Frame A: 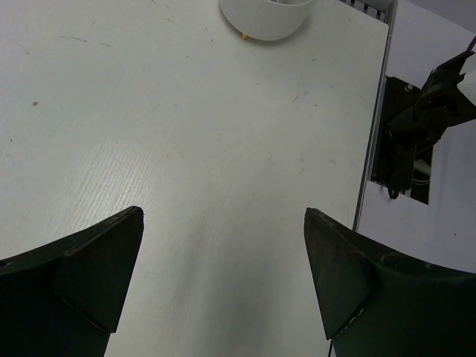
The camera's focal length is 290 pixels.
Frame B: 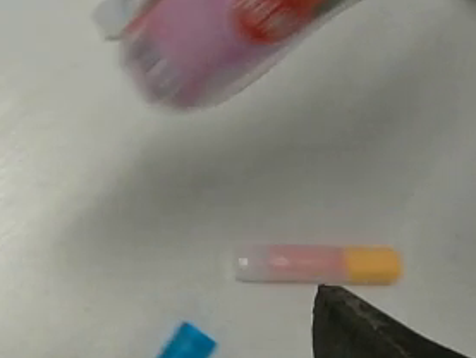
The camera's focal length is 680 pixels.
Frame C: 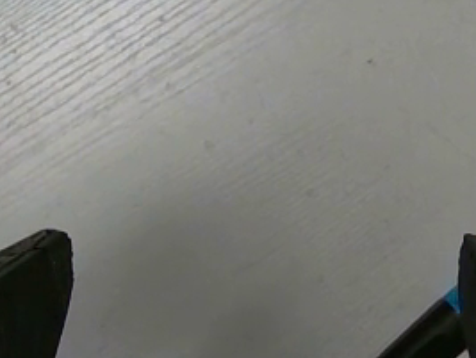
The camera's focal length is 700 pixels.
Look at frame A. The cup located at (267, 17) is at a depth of 40.7 centimeters.
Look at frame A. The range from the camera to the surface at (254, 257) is 40.2 centimeters.
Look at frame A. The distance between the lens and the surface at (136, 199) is 38.1 centimeters.
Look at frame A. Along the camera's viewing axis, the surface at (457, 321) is 5.1 centimeters out.
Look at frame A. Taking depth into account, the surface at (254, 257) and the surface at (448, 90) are 33.1 centimeters apart.
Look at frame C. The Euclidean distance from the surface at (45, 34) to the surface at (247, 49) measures 9.2 centimeters.
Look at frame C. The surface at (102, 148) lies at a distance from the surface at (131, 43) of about 5.0 centimeters.
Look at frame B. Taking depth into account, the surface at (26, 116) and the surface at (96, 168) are 5.3 centimeters apart.
